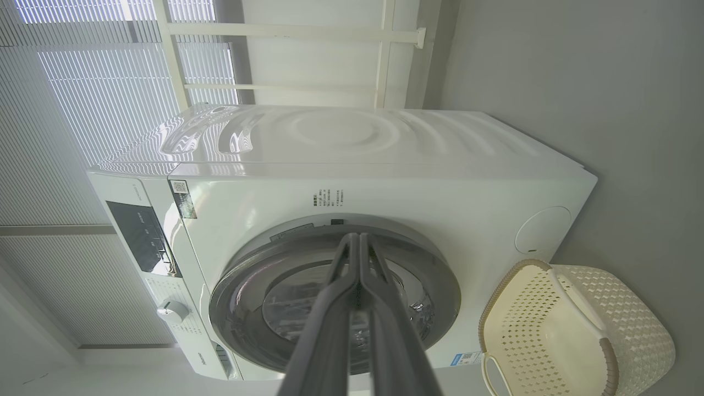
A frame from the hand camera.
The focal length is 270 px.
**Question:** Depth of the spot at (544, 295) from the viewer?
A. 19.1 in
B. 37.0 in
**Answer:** A.

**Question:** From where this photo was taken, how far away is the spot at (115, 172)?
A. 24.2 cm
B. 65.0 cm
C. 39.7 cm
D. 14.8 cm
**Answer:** C.

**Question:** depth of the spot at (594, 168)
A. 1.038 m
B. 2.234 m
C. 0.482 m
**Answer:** C.

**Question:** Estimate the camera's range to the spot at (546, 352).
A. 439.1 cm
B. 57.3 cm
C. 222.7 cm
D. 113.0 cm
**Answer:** B.

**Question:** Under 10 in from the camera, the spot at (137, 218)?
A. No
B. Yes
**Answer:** A.

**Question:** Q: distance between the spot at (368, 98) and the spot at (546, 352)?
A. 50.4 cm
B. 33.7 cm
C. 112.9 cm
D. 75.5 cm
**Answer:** C.

